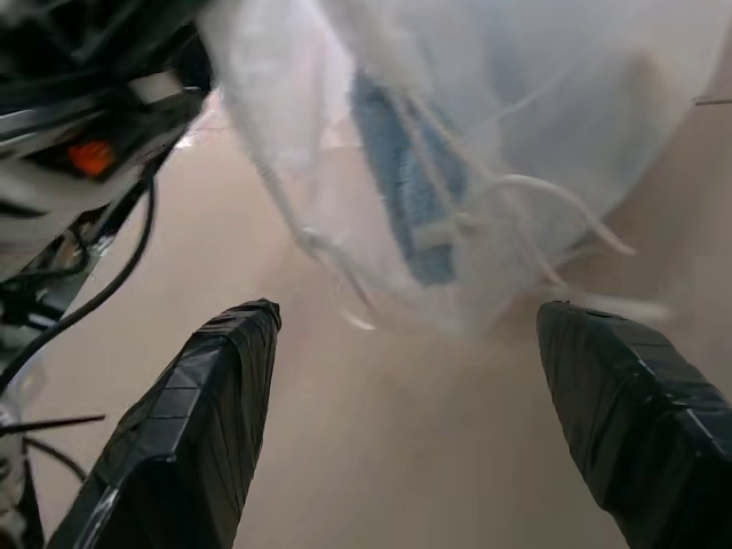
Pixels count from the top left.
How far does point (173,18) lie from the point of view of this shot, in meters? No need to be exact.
Roughly 0.10 m
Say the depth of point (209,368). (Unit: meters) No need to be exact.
Roughly 0.07 m
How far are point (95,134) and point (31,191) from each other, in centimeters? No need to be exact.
Roughly 2 cm
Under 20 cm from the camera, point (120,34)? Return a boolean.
True
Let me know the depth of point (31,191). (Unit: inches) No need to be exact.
Roughly 5 in
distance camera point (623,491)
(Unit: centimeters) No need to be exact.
Roughly 7 cm
